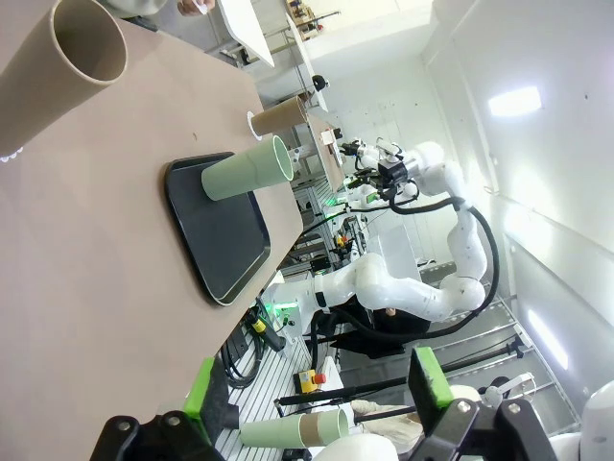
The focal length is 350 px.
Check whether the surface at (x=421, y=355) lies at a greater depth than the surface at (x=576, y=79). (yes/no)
no

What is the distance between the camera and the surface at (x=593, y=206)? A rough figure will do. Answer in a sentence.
The camera sees the surface at (x=593, y=206) at a depth of 1.8 m.

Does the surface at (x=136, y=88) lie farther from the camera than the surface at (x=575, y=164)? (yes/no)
no

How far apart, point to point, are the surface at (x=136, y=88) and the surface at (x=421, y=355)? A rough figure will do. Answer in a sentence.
The distance of the surface at (x=136, y=88) from the surface at (x=421, y=355) is about 0.6 m.

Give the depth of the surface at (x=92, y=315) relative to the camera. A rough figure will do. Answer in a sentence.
The surface at (x=92, y=315) has a depth from the camera of 0.3 m.

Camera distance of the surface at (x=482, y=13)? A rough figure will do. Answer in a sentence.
From the viewpoint of this photo, the surface at (x=482, y=13) is 2.4 m away.

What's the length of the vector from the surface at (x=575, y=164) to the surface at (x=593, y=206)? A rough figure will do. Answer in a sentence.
A straight line from the surface at (x=575, y=164) to the surface at (x=593, y=206) would be 0.3 m long.

